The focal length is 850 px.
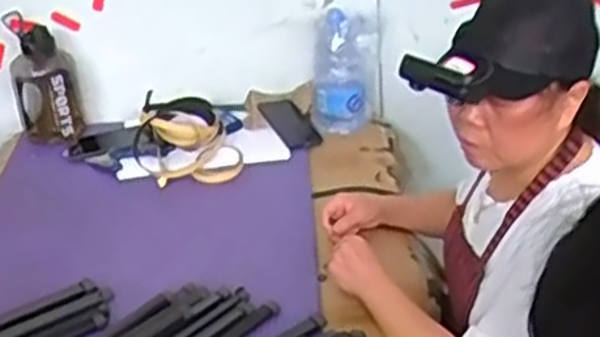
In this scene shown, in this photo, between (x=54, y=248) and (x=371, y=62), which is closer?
(x=54, y=248)

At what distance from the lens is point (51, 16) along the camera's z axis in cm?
179.8

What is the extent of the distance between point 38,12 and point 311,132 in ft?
2.04

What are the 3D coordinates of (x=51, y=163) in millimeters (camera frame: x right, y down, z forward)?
(-495, -9, 1705)

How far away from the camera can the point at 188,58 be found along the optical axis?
1.87 metres

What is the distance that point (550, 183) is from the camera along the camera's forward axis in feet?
3.74

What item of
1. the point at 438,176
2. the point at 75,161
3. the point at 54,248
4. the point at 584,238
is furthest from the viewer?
the point at 438,176

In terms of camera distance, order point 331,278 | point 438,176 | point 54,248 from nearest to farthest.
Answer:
point 331,278 → point 54,248 → point 438,176

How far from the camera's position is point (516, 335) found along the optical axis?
3.452ft

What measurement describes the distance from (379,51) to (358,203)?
0.49 metres

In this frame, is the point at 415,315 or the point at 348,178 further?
the point at 348,178

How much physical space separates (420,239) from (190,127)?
0.49 meters

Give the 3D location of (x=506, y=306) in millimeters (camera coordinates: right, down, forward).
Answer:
(262, 175, 1077)

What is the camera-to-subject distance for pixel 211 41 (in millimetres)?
1849

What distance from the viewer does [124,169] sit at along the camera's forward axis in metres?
1.65

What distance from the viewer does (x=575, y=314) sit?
858mm

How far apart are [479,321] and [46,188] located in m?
0.90

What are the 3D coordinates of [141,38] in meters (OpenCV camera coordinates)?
(-0.338, -0.278, 1.838)

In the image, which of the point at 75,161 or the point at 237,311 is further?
the point at 75,161

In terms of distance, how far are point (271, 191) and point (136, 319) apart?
1.465 ft

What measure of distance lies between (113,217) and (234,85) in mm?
482

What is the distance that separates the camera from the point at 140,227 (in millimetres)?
1532

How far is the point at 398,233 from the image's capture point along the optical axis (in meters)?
1.43
